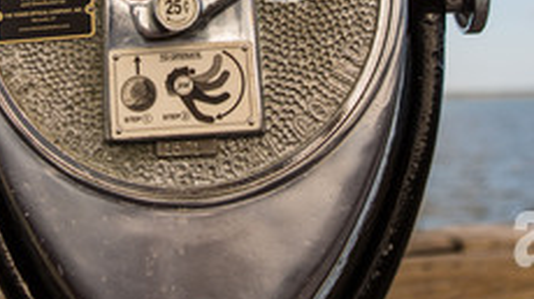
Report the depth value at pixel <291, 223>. I'd estimate 39.9 inches.
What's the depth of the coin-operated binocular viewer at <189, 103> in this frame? About 40.5 inches from the camera.
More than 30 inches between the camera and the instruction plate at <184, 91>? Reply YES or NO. YES
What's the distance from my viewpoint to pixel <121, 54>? Estimated at 41.2 inches.
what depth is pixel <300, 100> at Maybe 40.9 inches.
